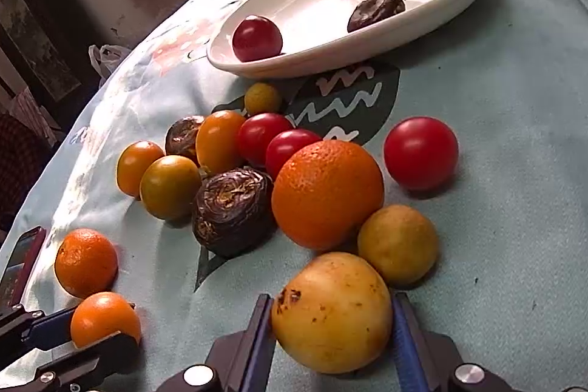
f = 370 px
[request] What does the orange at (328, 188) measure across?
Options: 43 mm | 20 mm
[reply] 43 mm
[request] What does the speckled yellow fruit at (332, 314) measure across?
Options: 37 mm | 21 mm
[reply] 37 mm
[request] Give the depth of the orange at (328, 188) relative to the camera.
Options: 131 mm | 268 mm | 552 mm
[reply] 131 mm
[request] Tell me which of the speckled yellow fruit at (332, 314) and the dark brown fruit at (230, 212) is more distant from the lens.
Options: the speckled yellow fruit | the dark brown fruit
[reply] the dark brown fruit
